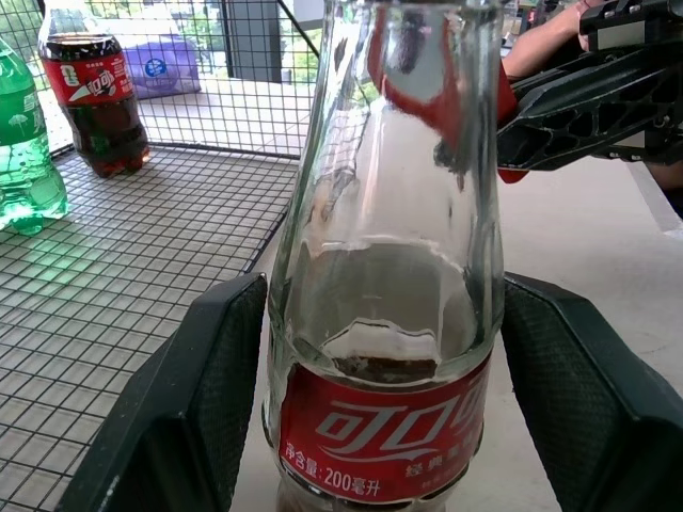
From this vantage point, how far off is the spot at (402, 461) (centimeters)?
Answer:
8.2
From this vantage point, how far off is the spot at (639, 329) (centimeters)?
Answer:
22.8
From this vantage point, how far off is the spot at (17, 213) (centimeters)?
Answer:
27.9
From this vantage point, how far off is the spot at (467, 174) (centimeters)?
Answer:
7.5
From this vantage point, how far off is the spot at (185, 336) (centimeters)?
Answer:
6.9
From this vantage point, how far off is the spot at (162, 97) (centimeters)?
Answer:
56.5
